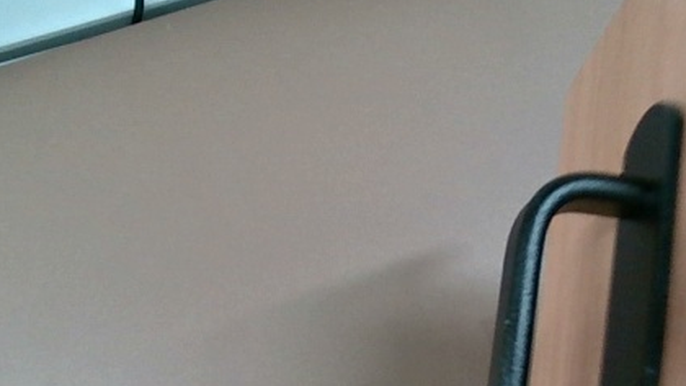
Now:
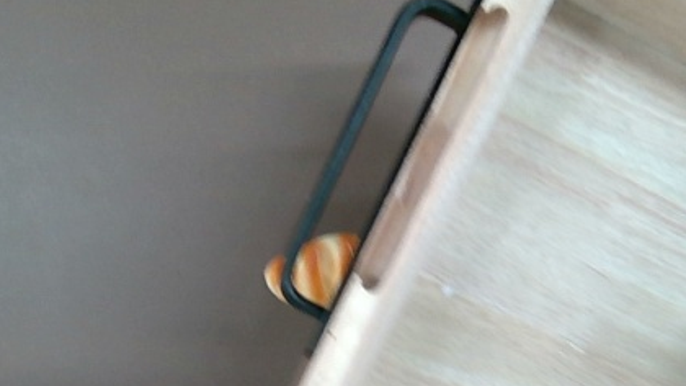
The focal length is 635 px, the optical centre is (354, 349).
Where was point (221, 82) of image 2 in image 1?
[229, 347]
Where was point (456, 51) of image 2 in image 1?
[677, 267]
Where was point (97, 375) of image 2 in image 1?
out of view
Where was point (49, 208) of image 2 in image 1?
out of view
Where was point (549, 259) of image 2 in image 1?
out of view
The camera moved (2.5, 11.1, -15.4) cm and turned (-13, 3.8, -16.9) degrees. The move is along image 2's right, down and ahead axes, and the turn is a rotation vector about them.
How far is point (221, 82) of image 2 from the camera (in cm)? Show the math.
Same point in image 1: (229, 347)
Lens distortion: small
Without the rotation = (229, 347) rotated by (13, -3.8, 16.9) degrees = (208, 156)
Disparity in y = 156 − 82 = 74 px
Pixels from centre = 156 − 349 = -193 px
Depth = (focal length × move down − pixels from centre × move ahead) ÷ disparity = (635 × 11.1 − (-193) × (-15.4)) ÷ 74 = (7048.5 − 2972.2) ÷ 74 = 4076.3 ÷ 74 = 55.1 cm
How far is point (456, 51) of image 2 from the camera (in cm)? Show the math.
Same point in image 1: (677, 267)
Lens distortion: small
Without the rotation = (677, 267) rotated by (13, -3.8, 16.9) degrees = (668, 216)
Disparity in x = 668 − 456 = 212 px
Pixels from centre = 668 − 354 = 314 px
Depth = (focal length × move right − pixels from centre × move ahead) ÷ disparity = (635 × 2.5 − 314 × (-15.4)) ÷ 212 = (1587.5 − (-4835.6)) ÷ 212 = 6423.1 ÷ 212 = 30.3 cm
